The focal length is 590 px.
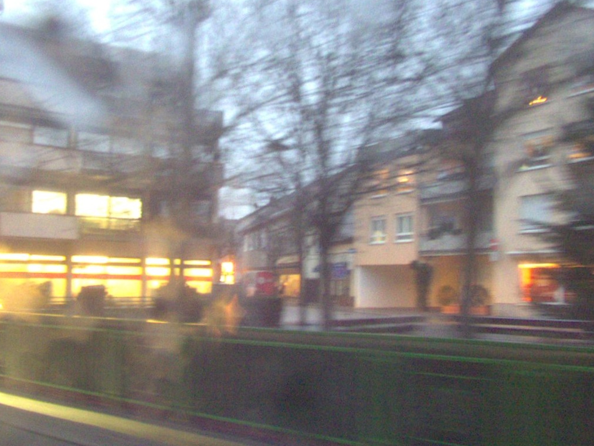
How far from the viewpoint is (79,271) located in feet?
76.9

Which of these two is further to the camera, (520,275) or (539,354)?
(520,275)

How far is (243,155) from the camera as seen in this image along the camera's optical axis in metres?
11.5

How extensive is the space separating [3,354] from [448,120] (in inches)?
257

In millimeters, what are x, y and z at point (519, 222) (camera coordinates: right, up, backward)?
(9732, -88, -28241)

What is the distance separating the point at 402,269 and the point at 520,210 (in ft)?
36.2

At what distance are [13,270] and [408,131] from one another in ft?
74.9

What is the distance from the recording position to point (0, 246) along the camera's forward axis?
2569 cm

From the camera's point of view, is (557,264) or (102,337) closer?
(102,337)

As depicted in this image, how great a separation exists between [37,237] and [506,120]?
22.7m

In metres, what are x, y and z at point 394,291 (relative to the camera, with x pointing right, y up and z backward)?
(5.91, -4.25, -37.92)

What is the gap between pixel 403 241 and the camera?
34.5 meters

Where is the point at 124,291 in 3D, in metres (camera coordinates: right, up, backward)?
(-8.93, -3.46, -29.10)

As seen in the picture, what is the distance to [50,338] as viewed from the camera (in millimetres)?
6744

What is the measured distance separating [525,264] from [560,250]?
628 inches

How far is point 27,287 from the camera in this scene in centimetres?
2638

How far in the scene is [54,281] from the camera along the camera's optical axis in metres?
27.2

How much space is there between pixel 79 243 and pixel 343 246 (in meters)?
17.6

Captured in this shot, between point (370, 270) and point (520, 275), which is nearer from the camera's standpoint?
point (520, 275)

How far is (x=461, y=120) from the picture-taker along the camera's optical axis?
8.18 meters

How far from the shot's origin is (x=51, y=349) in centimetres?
665

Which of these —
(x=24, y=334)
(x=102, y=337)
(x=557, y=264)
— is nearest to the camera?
(x=102, y=337)

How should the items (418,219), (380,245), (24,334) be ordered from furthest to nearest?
(380,245) → (418,219) → (24,334)
